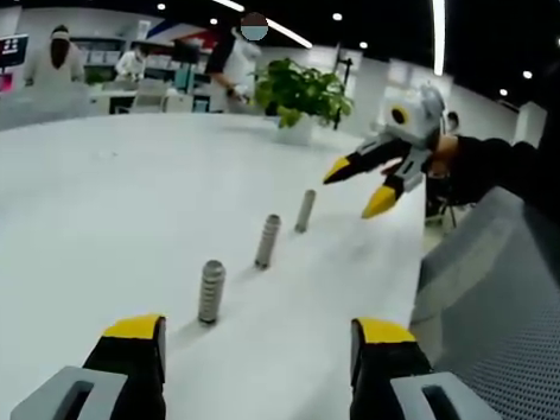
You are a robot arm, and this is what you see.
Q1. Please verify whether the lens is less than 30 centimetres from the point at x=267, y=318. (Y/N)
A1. Y

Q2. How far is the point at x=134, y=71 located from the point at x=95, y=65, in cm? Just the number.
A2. 101.9

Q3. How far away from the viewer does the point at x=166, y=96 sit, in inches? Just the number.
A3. 103.3

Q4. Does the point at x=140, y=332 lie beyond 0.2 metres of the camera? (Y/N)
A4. N

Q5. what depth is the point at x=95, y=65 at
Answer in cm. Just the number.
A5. 273.0

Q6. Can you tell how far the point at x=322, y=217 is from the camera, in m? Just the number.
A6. 0.403

